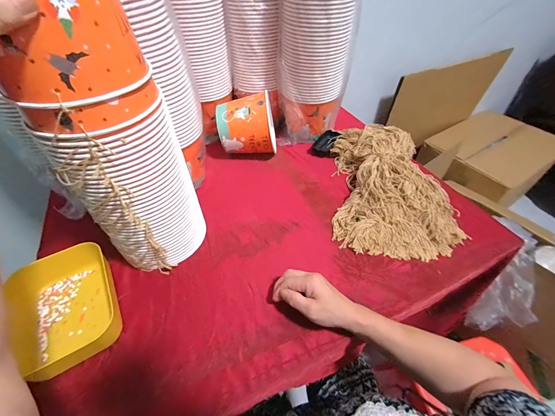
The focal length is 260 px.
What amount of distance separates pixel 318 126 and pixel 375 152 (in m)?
0.19

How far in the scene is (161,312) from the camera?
0.44 metres

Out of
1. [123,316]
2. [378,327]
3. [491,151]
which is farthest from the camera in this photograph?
[491,151]

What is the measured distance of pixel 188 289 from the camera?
464mm

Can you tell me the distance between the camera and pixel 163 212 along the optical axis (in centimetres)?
43.8

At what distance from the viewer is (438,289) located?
470 millimetres

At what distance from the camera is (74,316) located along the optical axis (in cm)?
42.9

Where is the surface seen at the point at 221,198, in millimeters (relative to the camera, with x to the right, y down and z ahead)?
(-137, -23, 624)

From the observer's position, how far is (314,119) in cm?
72.5

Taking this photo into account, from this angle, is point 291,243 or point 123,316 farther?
point 291,243

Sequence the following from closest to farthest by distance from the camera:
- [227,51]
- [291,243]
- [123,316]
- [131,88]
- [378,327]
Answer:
1. [131,88]
2. [378,327]
3. [123,316]
4. [291,243]
5. [227,51]

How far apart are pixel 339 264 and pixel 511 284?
0.49 meters

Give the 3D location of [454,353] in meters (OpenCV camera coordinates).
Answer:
(0.253, 0.208, 0.365)

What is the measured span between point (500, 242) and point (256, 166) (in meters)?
0.58

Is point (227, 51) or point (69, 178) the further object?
point (227, 51)

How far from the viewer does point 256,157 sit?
723mm

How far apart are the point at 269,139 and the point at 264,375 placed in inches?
19.85

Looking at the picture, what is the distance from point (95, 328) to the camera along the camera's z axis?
419 millimetres

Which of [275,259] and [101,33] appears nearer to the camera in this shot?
[101,33]

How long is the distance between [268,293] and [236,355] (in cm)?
10.7

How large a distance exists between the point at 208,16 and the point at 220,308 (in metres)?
0.63

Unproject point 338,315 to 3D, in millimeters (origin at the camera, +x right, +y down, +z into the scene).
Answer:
(89, 159, 376)

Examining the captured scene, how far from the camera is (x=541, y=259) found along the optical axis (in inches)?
36.52
